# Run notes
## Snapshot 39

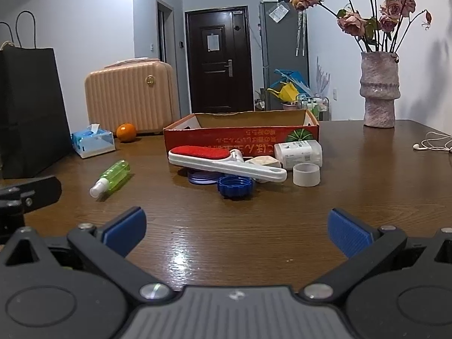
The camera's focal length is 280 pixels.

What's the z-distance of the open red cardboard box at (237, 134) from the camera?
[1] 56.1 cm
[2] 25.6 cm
[1] 56.1 cm
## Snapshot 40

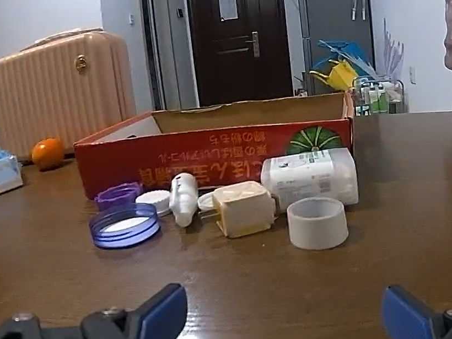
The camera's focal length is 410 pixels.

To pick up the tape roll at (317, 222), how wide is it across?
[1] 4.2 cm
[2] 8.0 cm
[1] 4.2 cm
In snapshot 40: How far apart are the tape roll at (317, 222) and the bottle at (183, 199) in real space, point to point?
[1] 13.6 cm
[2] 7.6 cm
[1] 13.6 cm
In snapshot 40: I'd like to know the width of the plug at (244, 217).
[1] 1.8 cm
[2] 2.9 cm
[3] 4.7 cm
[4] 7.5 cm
[3] 4.7 cm
